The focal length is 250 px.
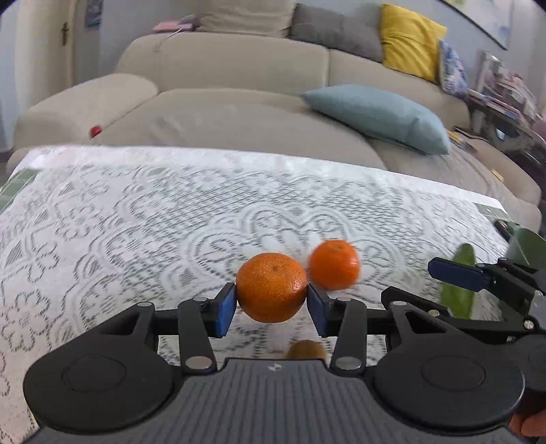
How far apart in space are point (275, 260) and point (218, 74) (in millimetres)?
1067

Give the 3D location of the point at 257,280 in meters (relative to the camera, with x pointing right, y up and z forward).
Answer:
(-0.009, -0.029, 0.139)

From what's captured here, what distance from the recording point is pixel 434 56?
3.183ft

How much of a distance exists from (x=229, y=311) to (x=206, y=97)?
0.740 metres

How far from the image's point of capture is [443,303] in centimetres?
20.2

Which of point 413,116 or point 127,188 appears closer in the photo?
point 127,188

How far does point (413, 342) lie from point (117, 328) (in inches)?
3.80

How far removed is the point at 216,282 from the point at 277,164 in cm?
25.5

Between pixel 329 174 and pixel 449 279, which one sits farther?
pixel 329 174

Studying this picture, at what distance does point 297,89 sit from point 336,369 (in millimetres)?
1145

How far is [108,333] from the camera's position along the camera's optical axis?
0.215 feet

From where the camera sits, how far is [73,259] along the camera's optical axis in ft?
0.643

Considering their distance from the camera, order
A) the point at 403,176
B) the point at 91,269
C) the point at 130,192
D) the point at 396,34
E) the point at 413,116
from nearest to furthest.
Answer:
the point at 91,269, the point at 130,192, the point at 403,176, the point at 413,116, the point at 396,34

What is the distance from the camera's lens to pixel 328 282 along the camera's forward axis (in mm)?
211

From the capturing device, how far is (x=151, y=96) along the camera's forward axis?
823 millimetres

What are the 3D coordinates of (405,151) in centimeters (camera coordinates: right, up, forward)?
(36.5, 21.5, 62.2)

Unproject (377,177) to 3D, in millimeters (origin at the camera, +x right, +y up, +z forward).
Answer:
(191, 95, 441)

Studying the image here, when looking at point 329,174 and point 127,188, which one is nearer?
point 127,188

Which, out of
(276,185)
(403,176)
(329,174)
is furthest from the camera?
(403,176)

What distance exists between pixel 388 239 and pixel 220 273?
0.208m

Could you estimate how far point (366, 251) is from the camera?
274mm

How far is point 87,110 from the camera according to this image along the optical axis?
50.7 cm

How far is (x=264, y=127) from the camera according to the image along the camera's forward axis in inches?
21.35
